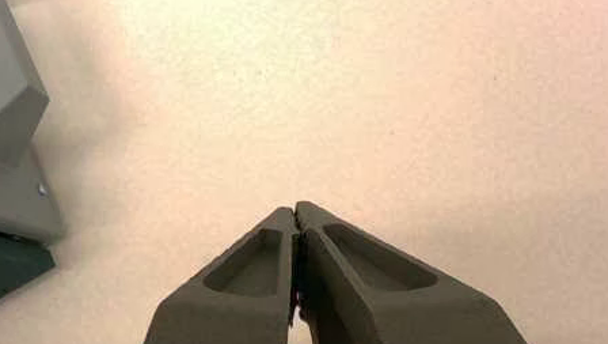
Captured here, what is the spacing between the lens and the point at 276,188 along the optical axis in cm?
30.8

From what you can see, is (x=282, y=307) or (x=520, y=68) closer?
(x=282, y=307)

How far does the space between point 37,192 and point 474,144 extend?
22.7 centimetres

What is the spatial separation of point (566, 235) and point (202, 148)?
0.190 m

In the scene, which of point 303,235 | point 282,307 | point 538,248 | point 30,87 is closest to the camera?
point 282,307

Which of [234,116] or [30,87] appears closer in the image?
[30,87]

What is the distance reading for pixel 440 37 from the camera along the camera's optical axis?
1.054 feet

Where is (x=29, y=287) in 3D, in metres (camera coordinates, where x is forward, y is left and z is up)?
(0.302, 0.146, -0.061)

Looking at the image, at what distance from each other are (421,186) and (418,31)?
0.088 metres

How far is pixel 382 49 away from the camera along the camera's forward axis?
0.321 meters

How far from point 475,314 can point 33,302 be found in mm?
277

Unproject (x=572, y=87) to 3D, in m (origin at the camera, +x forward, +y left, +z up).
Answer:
(0.311, -0.141, 0.045)

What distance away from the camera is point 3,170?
0.260 meters

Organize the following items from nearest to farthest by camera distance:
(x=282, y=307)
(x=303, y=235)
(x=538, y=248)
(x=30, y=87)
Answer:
1. (x=282, y=307)
2. (x=303, y=235)
3. (x=30, y=87)
4. (x=538, y=248)

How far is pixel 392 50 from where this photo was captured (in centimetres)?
32.1

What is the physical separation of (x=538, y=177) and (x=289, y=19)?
0.158m

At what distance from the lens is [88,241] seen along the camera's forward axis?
12.07 inches

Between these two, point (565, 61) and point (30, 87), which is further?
point (565, 61)

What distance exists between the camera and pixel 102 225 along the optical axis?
30.8 cm

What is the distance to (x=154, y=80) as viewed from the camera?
325 mm

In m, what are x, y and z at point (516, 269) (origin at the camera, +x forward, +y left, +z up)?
(0.293, -0.102, -0.047)

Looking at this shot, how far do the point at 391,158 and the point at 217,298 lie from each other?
9.06 inches

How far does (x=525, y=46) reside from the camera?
31.8 cm
